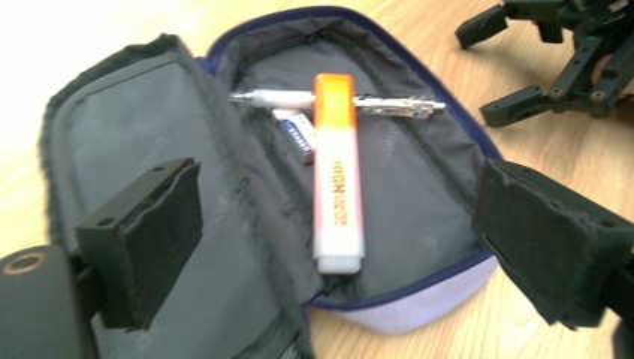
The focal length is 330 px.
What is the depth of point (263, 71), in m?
0.246
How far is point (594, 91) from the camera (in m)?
0.201
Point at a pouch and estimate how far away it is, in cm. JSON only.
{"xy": [144, 112], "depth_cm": 18.6}
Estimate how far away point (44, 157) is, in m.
0.186
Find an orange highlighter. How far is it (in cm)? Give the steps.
Location: (340, 250)
Endpoints: (314, 173), (358, 173)
Apparent size = 358 − 314 = 44 px
True size ≈ 2.4 cm
Depth = focal length × true size ÷ apparent size = 330 × 2.4 ÷ 44 = 18.0 cm
